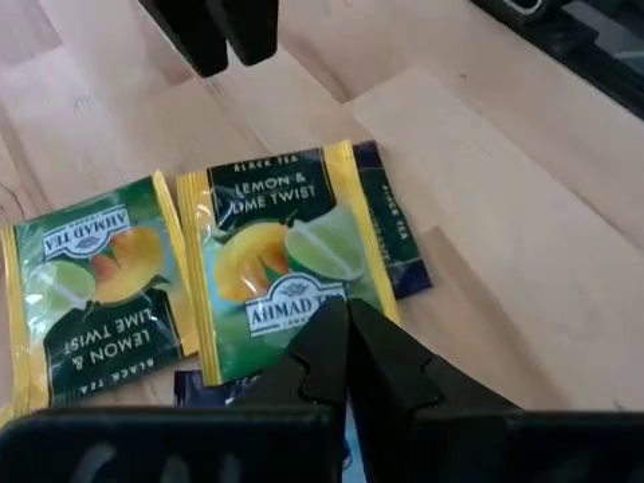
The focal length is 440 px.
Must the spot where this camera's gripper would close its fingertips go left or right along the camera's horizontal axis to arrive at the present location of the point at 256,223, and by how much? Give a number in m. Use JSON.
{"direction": "left", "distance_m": 0.030}

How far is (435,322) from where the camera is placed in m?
0.145

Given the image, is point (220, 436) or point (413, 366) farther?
point (413, 366)

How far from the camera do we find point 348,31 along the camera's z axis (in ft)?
0.713

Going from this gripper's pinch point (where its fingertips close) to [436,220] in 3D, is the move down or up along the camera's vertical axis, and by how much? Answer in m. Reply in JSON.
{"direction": "up", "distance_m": 0.028}

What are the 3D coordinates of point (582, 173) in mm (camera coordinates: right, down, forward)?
(102, -27, 172)

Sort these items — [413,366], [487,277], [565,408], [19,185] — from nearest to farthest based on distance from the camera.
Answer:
[413,366]
[565,408]
[487,277]
[19,185]

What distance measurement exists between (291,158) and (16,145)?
12.8 centimetres

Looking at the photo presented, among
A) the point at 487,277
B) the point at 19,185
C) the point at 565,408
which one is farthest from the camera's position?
the point at 19,185

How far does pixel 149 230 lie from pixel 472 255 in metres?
0.119

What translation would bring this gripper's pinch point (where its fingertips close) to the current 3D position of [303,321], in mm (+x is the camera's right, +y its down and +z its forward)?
(-14, 5, 28)

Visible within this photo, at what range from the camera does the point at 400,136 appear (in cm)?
18.4

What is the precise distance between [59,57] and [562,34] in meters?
0.243

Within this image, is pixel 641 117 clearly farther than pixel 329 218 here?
Yes

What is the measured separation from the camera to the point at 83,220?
164 mm

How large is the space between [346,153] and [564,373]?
0.104 metres

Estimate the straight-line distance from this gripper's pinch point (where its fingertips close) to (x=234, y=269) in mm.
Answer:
52

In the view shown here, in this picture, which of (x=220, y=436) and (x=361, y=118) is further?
(x=361, y=118)

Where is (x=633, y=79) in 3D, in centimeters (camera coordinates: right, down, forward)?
(13.3, -6.9, 18.7)

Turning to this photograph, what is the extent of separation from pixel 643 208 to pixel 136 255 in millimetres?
188

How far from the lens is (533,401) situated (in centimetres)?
13.2

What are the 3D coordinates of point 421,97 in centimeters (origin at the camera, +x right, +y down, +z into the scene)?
(4.4, -6.4, 19.4)

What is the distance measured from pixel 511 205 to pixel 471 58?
82 mm

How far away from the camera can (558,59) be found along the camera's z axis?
7.84 inches

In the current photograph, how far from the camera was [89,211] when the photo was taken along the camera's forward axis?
0.166 metres

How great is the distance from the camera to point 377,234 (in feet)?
0.515

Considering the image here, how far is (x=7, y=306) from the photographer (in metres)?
0.153
